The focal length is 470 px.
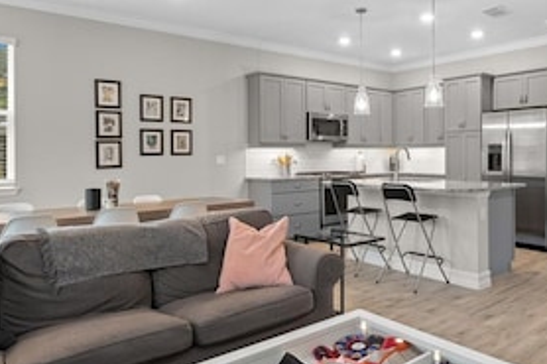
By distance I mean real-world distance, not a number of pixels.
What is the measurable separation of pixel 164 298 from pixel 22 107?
3281 mm

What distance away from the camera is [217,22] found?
19.0 ft

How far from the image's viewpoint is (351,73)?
7623mm

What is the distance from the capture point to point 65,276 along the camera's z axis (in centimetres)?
252

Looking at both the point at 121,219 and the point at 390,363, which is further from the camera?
the point at 121,219

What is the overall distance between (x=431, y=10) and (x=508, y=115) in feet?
6.31

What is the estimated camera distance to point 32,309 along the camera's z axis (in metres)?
2.46

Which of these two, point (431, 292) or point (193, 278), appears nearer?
point (193, 278)

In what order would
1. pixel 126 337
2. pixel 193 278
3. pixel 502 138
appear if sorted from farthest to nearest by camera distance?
1. pixel 502 138
2. pixel 193 278
3. pixel 126 337

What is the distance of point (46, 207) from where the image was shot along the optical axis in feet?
17.2

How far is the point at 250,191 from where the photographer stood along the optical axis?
6638 mm

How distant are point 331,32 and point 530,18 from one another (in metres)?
2.46

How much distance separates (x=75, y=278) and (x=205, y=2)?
345cm

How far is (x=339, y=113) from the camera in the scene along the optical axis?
23.6 feet

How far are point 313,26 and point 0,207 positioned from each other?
3753mm

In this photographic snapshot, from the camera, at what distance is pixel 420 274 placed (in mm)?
4590

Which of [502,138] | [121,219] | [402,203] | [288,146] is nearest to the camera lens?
[121,219]

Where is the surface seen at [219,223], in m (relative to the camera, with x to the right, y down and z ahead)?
(-0.30, 0.25, 3.08)

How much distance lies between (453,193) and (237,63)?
140 inches

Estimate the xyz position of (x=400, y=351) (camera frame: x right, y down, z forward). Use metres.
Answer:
(0.54, 0.69, 1.88)

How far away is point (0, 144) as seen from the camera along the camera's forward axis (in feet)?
16.8

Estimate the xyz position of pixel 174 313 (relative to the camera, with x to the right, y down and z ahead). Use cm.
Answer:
(-47, 67, 255)

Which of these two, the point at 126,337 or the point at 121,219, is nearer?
the point at 126,337
